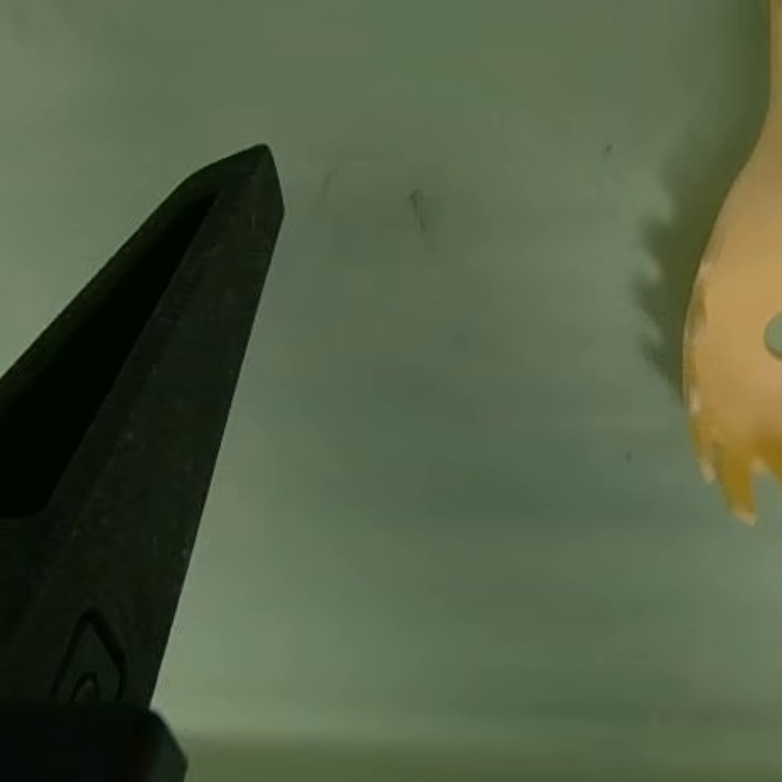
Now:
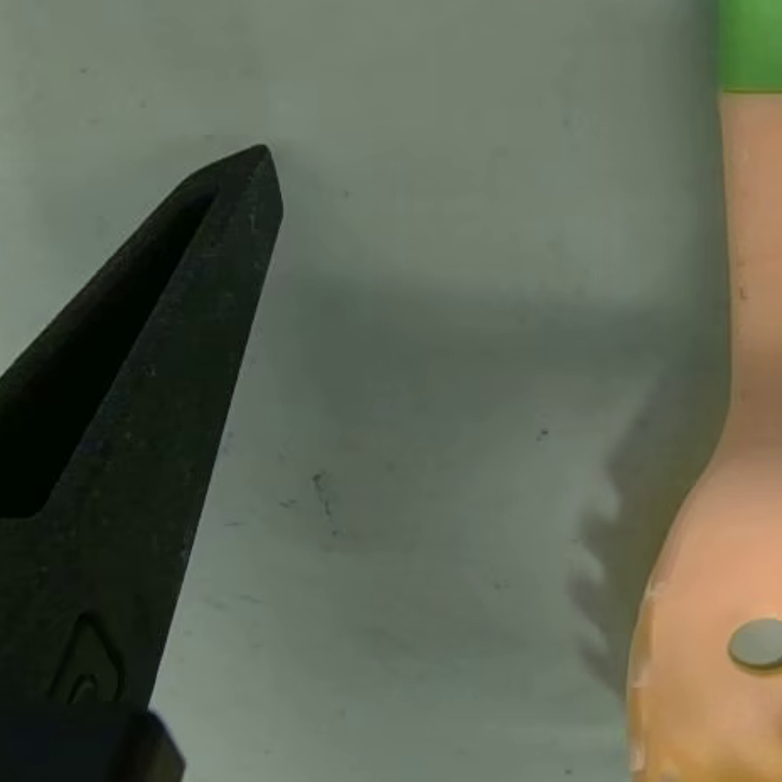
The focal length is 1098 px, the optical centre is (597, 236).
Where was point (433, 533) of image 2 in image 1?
[514, 243]
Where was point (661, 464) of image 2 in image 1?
[707, 173]
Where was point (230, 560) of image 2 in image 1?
[338, 274]
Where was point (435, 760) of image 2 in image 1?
[515, 450]
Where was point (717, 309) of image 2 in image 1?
[754, 32]
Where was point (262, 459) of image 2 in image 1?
[366, 180]
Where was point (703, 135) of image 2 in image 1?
out of view
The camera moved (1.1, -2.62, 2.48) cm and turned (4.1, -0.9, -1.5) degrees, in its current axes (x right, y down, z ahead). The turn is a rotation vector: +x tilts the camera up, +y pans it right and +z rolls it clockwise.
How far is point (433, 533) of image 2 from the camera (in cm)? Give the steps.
In image 1: (514, 243)
Lens distortion: small
With the camera's turn undone = (514, 243) rotated by (-4.1, 0.9, 1.5) degrees = (530, 320)
Disparity in y = 320 - 533 = -213 px
Pixels from centre = 320 - 236 = 84 px
Depth = (focal length · move down - pixels from centre · move ahead) / disparity = (1098 · (-2.62) - 84 · 2.48) / (-213) = (-2876.76 - 208.32) / (-213) = -3085.08 / (-213) = 14.5 cm
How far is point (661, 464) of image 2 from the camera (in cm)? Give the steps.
In image 1: (707, 173)
Lens distortion: small
With the camera's turn undone = (707, 173) rotated by (-4.1, 0.9, 1.5) degrees = (725, 255)
Disparity in y = 255 - 464 = -209 px
Pixels from centre = 255 - 236 = 19 px
Depth = (focal length · move down - pixels from centre · move ahead) / disparity = (1098 · (-2.62) - 19 · 2.48) / (-209) = (-2876.76 - 47.12) / (-209) = -2923.88 / (-209) = 14.0 cm
